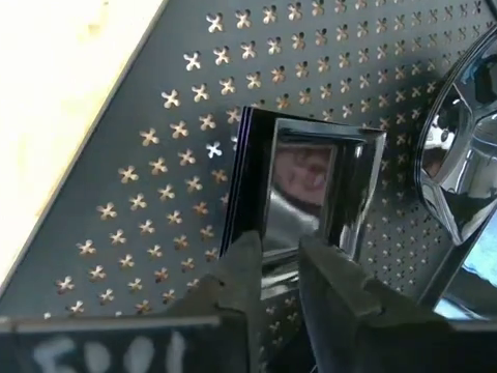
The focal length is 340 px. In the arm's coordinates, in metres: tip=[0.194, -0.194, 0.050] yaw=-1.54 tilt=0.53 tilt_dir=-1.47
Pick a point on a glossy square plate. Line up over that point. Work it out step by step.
Glossy square plate: pixel (307, 187)
Going straight down, the gripper lands at: (226, 207)
Offset right in the picture ≈ 0.027 m
Offset up in the picture ≈ 0.010 m
Picture right, in the arm's axes = (cos(yaw), sin(yaw)) = (cos(-1.54), sin(-1.54)) = (0.031, -1.000)
Picture up, in the arm's axes = (-sin(yaw), cos(yaw)) = (1.000, 0.031)
Move = offset right × picture right + offset up × picture up = 0.027 × (0.031, -1.000) + 0.010 × (1.000, 0.031) = (0.011, -0.027) m
Goal = tip + move = (0.194, -0.194) + (0.011, -0.027) = (0.205, -0.221) m
Distance to move = √(0.011² + (-0.027)²) = 0.029 m
Lined up already (within 0.02 m)? 0.029 ≥ 0.02, so no
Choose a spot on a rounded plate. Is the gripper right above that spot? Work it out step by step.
Rounded plate: pixel (484, 123)
Going straight down, the gripper lands at: (226, 207)
Offset right in the picture ≈ 0.129 m
Offset up in the picture ≈ 0.030 m
Picture right, in the arm's axes = (cos(yaw), sin(yaw)) = (cos(-1.54), sin(-1.54)) = (0.031, -1.000)
Picture up, in the arm's axes = (-sin(yaw), cos(yaw)) = (1.000, 0.031)
Move = offset right × picture right + offset up × picture up = 0.129 × (0.031, -1.000) + 0.030 × (1.000, 0.031) = (0.034, -0.128) m
Goal = tip + move = (0.194, -0.194) + (0.034, -0.128) = (0.228, -0.322) m
Distance to move = √(0.034² + (-0.128)²) = 0.132 m
Lined up (within 0.02 m)? 0.132 ≥ 0.02, so no
